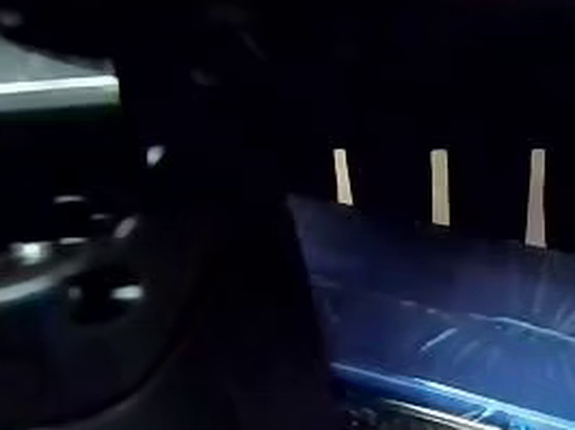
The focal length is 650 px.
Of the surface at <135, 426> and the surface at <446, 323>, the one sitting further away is the surface at <446, 323>.
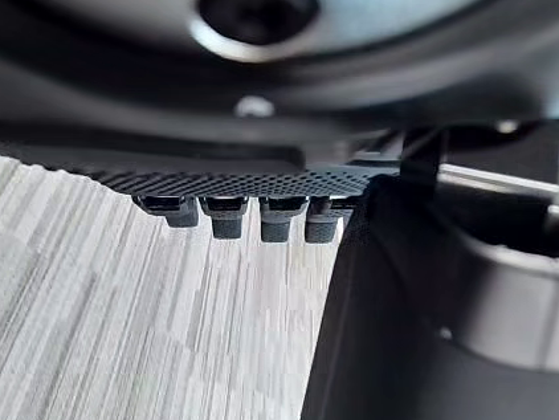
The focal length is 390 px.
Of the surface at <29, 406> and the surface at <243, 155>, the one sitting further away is the surface at <29, 406>.
